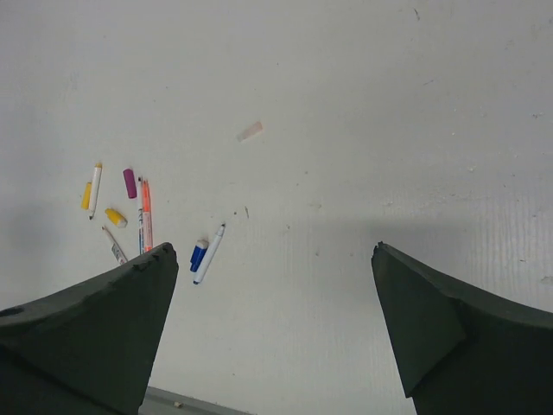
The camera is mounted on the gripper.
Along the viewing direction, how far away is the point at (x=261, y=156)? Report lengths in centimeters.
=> Approximately 38.8 cm.
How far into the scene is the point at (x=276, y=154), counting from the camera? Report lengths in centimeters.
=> Approximately 37.9 cm.
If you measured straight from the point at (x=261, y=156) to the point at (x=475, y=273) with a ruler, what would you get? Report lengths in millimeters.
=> Approximately 244 mm.
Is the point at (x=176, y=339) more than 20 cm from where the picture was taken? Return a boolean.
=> True
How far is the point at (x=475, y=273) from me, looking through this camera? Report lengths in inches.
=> Approximately 11.3 in.
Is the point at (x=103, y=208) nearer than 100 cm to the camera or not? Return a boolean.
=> True
